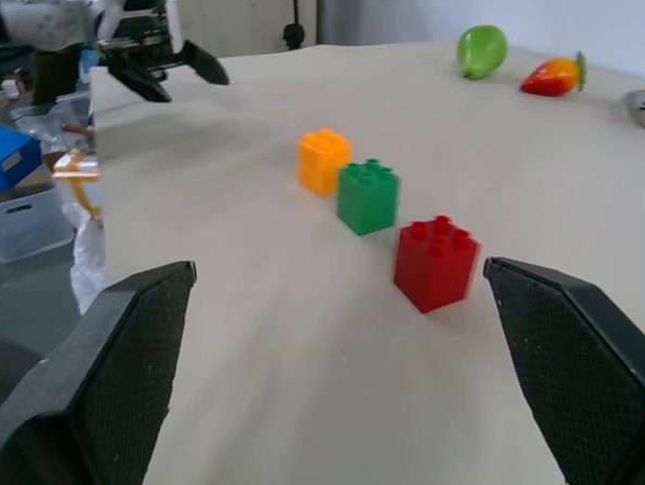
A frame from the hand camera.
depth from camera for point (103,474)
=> Point (103,474) sits about 2.4 in away.
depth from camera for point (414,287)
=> Point (414,287) sits about 8.9 in away.
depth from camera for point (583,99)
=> Point (583,99) sits about 21.8 in away.
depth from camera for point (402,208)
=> Point (402,208) sits about 12.7 in away.
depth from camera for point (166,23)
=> Point (166,23) sits about 15.6 in away.
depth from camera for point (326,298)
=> Point (326,298) sits about 9.4 in away.
